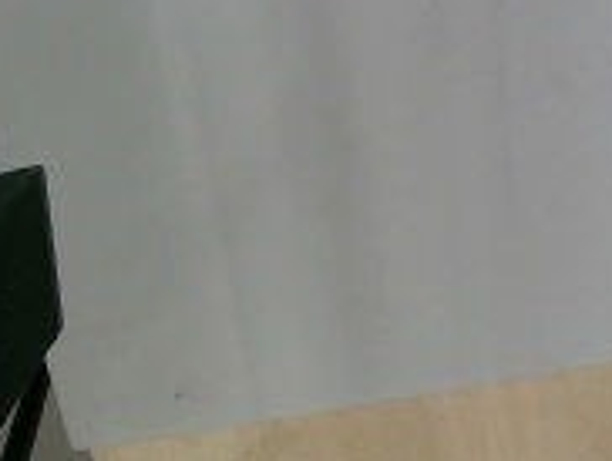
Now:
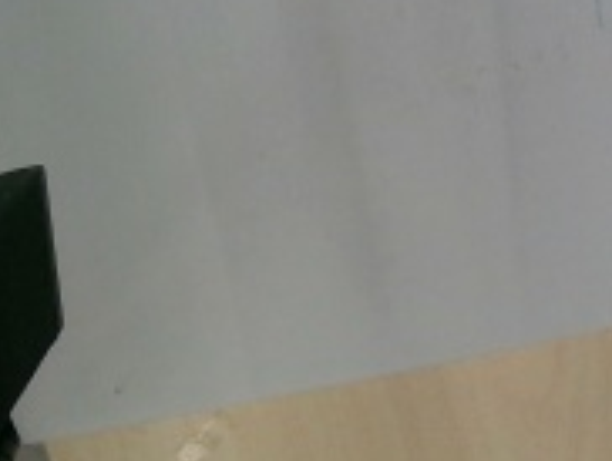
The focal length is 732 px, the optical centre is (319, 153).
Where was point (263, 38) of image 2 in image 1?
[360, 21]
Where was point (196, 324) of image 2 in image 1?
[267, 325]
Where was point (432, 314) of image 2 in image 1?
[515, 324]
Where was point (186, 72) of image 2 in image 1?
[277, 53]
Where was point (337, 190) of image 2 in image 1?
[426, 186]
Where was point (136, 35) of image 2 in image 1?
[228, 11]
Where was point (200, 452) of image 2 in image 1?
out of view
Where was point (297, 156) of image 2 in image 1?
[386, 148]
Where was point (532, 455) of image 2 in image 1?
out of view
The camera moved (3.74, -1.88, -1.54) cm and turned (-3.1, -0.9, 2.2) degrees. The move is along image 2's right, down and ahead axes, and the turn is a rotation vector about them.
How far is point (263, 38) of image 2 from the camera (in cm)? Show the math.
Same point in image 1: (360, 21)
Lens distortion: small
Corrected for the turn = (360, 21) rotated by (3.1, 0.9, -2.2) degrees = (366, -22)
Parallax in x = 366 - 263 = 103 px
Pixels from centre = 366 - 319 = 47 px
Depth = (focal length * move right - pixels from centre * move ahead) / parallax = (732 * 3.74 - 47 * (-1.54)) / 103 = (2737.68 - (-72.38)) / 103 = 2810.06 / 103 = 27.3 cm
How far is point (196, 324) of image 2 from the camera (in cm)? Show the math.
Same point in image 1: (267, 325)
Lens distortion: small
Corrected for the turn = (267, 325) rotated by (3.1, 0.9, -2.2) degrees = (285, 285)
Parallax in x = 285 - 196 = 89 px
Pixels from centre = 285 - 319 = -34 px
Depth = (focal length * move right - pixels from centre * move ahead) / parallax = (732 * 3.74 - (-34) * (-1.54)) / 89 = (2737.68 - 52.36) / 89 = 2685.32 / 89 = 30.2 cm
